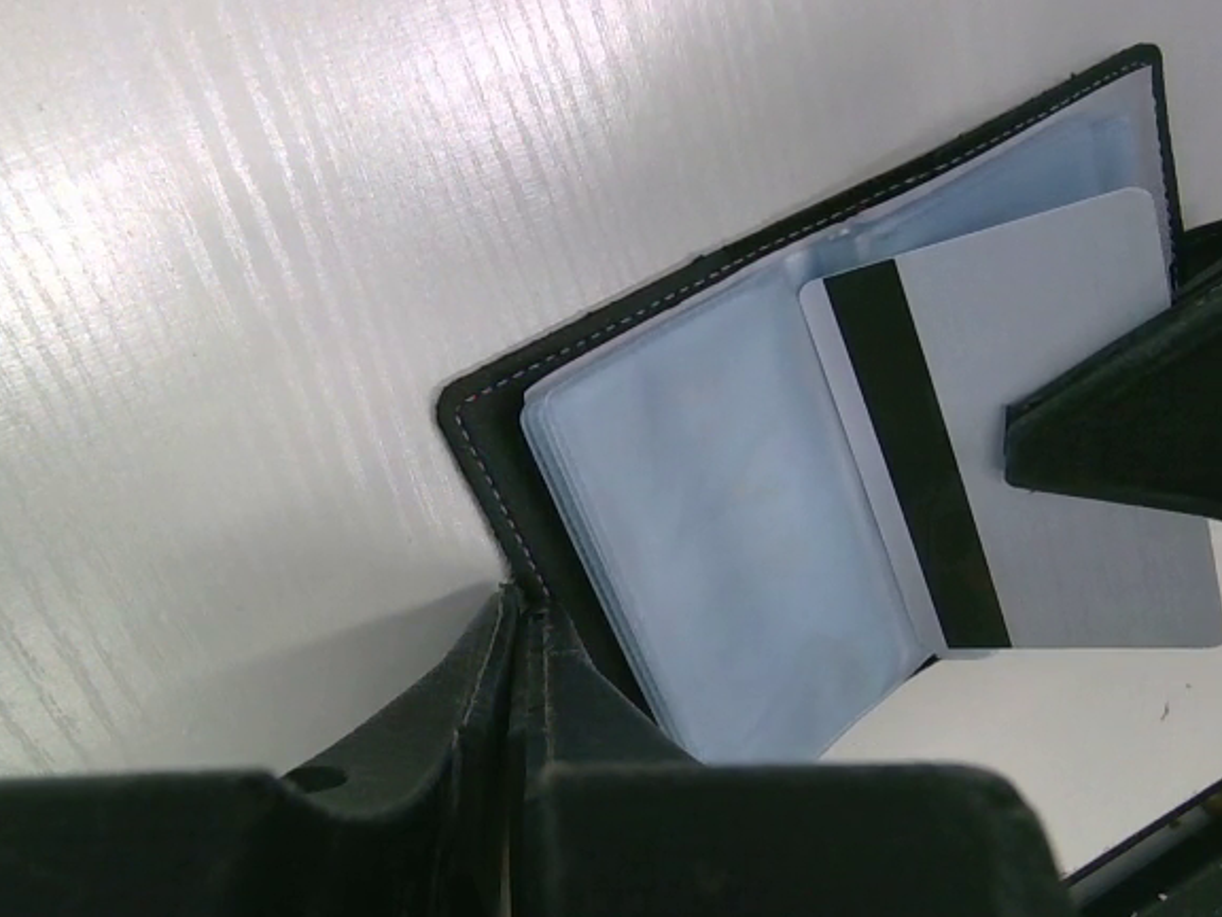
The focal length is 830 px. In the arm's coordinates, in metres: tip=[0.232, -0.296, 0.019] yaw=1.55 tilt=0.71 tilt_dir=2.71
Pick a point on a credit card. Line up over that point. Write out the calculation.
Credit card: at (1036, 315)
Spot straight below the gripper: (521, 612)
Error right in the picture ~ 0.078 m
Error up in the picture ~ 0.054 m
Picture right, in the arm's axes = (cos(yaw), sin(yaw)) = (cos(1.55), sin(1.55)) = (0.021, 1.000)
Picture up, in the arm's axes = (-sin(yaw), cos(yaw)) = (-1.000, 0.021)
Move = error right * picture right + error up * picture up = 0.078 * (0.021, 1.000) + 0.054 * (-1.000, 0.021) = (-0.052, 0.079) m
Goal = tip + move = (0.232, -0.296) + (-0.052, 0.079) = (0.180, -0.217) m
Distance to move = sqrt((-0.052)**2 + 0.079**2) = 0.095 m
Lined up before moving (within 0.02 m)? 0.095 >= 0.02, so no
